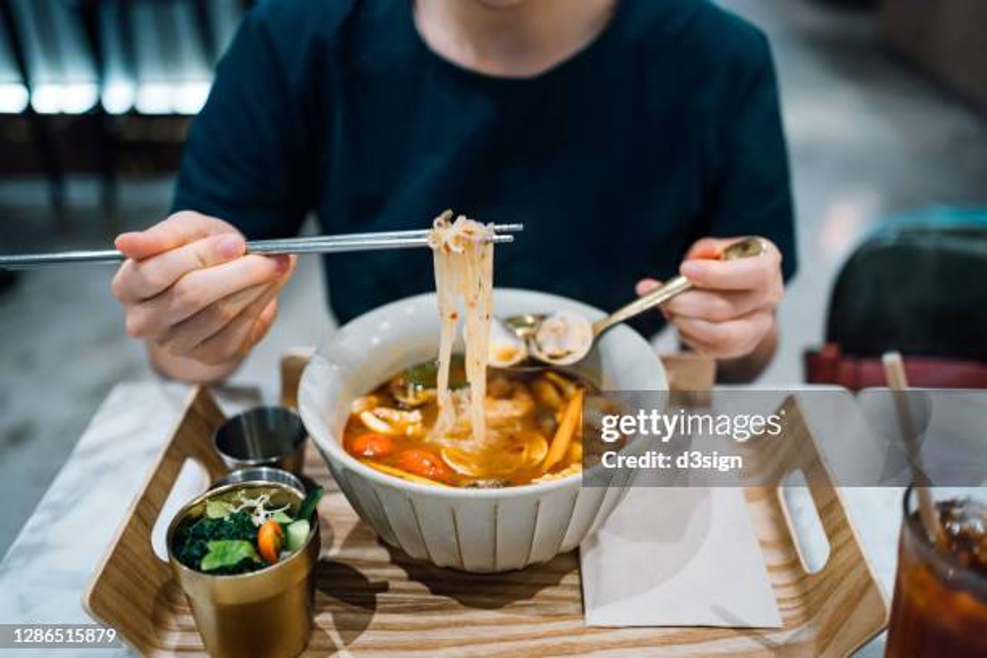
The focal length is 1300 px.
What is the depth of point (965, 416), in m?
0.794
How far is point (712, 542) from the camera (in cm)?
71.5
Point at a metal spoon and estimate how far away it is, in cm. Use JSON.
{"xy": [603, 324], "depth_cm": 74.9}
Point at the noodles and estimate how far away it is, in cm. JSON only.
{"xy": [476, 297], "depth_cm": 72.3}
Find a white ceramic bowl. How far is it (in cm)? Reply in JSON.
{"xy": [460, 508], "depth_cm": 62.4}
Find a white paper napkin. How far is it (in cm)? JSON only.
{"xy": [678, 563], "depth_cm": 70.0}
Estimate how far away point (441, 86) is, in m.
0.860
